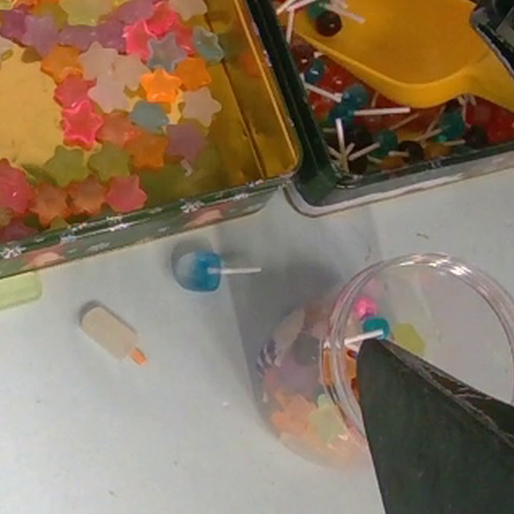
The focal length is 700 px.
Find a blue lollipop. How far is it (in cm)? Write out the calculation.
Position in the image: (201, 270)
Edges: (173, 271), (257, 271)
Size in pixels = 257 − 173 = 84 px
True size ≈ 4.4 cm
Depth = focal length × true size ÷ size in pixels = 700 × 4.4 ÷ 84 = 36.7 cm
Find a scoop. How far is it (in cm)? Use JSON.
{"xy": [414, 52], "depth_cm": 36.0}
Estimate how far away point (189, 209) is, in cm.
31.6
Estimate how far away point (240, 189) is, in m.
0.32
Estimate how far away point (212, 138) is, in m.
0.36
